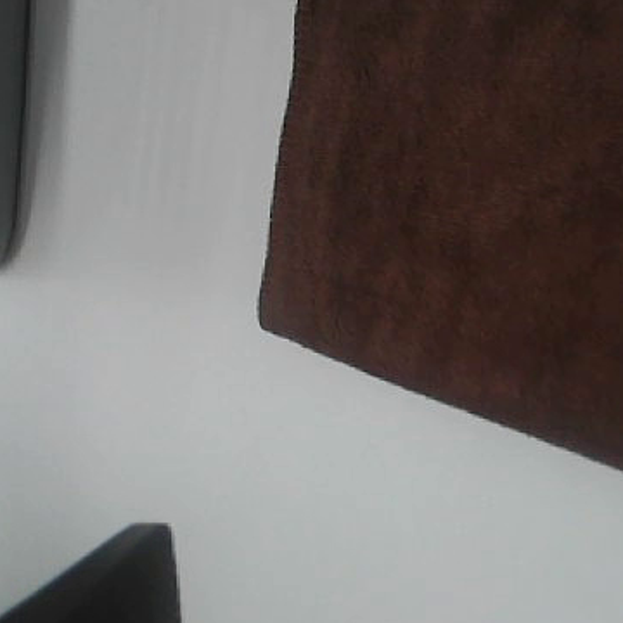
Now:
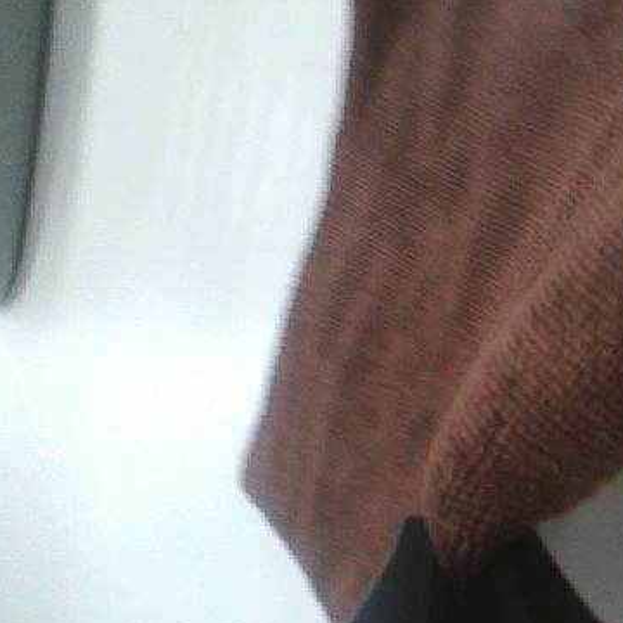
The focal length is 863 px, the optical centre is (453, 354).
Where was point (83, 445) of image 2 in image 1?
[87, 358]
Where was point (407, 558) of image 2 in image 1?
on the gripper
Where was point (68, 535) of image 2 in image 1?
[80, 438]
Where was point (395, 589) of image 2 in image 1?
on the gripper
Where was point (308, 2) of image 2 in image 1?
out of view
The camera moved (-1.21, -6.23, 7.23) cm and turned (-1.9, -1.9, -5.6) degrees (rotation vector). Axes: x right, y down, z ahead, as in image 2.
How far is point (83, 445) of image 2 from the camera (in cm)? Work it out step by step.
Same point in image 1: (87, 358)
Lens distortion: small
Corrected for the turn = (87, 358) rotated by (1.9, 1.9, 5.6) degrees = (123, 296)
Disparity in y = 296 - 445 = -149 px
Pixels from centre = 296 - 354 = -58 px
Depth = (focal length · move down - pixels from centre · move ahead) / disparity = (863 · (-6.23) - (-58) · 7.23) / (-149) = (-5376.49 - (-419.34)) / (-149) = -4957.15 / (-149) = 33.3 cm
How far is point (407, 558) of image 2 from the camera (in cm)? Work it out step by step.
Same point in image 1: it moves with the camera, so can't triangulate
Depth by eye ≈ 10.2 cm
